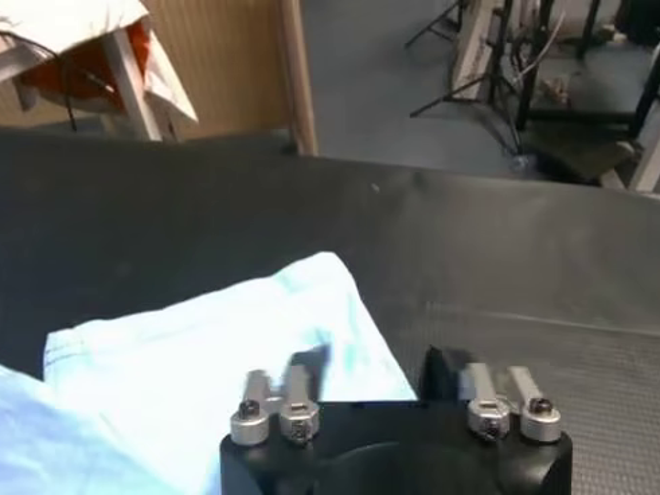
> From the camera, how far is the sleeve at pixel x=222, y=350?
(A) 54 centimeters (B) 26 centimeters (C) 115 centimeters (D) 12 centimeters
(B) 26 centimeters
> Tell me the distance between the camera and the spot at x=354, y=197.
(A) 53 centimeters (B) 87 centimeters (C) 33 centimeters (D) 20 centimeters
(C) 33 centimeters
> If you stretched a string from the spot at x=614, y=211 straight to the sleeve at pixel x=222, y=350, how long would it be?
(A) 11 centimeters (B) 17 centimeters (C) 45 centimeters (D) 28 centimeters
(D) 28 centimeters
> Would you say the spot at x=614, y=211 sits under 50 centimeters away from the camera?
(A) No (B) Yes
(B) Yes
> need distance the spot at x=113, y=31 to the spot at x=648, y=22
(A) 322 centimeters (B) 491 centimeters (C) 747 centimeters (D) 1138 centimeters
(A) 322 centimeters
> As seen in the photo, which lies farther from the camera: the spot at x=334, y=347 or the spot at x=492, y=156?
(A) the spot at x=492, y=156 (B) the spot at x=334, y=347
(A) the spot at x=492, y=156
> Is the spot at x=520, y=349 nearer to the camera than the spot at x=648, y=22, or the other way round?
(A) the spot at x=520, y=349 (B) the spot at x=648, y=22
(A) the spot at x=520, y=349
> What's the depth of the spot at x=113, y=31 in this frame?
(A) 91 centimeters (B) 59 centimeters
(A) 91 centimeters
